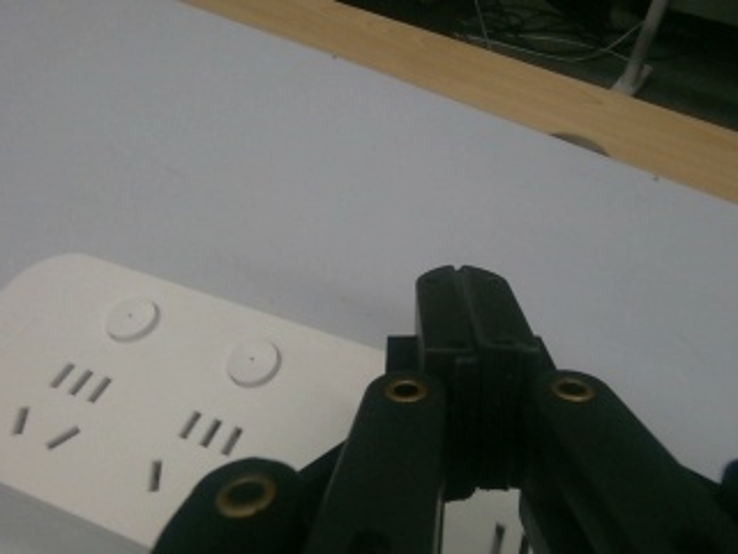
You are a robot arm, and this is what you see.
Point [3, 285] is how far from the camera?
Around 0.206m.
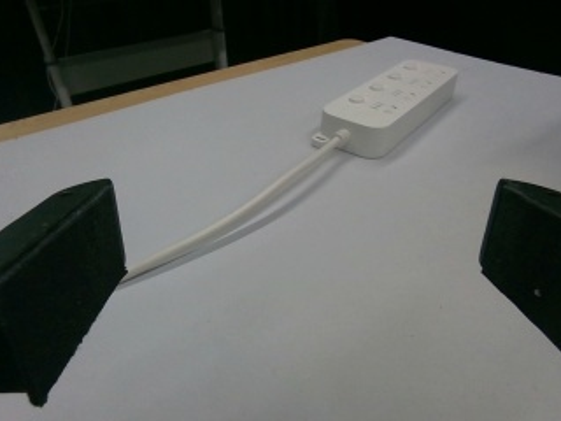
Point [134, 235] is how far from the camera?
Around 0.266m.
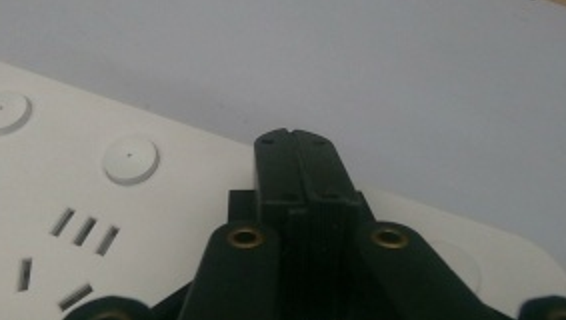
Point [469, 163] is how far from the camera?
Around 0.164m.
